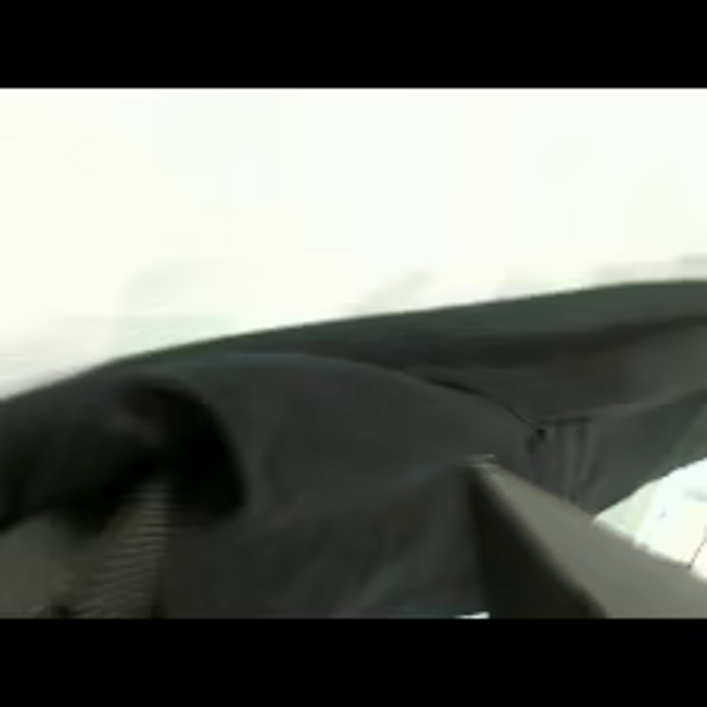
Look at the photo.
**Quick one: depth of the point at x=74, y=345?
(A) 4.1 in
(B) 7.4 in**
B

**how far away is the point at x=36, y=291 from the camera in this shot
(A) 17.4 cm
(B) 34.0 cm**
A

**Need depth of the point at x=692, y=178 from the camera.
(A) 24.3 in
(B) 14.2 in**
B

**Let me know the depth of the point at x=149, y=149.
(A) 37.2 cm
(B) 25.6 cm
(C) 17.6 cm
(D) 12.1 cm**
C

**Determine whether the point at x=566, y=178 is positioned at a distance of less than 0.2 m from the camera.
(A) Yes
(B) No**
B

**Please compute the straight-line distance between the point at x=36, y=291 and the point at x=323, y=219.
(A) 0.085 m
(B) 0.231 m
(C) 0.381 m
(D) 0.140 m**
A

